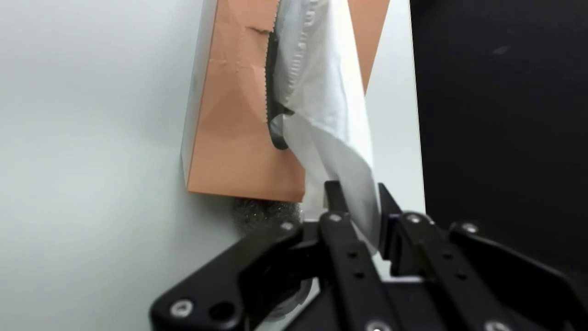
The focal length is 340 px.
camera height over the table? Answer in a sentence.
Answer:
The camera is at 34.6 centimeters.
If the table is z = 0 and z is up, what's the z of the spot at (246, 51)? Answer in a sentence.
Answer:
Its height is 12.5 centimeters.
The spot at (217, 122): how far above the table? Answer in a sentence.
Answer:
Its height is 12.6 centimeters.
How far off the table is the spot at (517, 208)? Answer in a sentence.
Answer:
It's 2.3 centimeters up.
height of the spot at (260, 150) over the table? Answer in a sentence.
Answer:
Its height is 12.8 centimeters.
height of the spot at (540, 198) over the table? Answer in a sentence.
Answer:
Its height is 3.4 centimeters.
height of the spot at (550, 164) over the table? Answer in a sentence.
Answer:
It's 2.8 centimeters up.
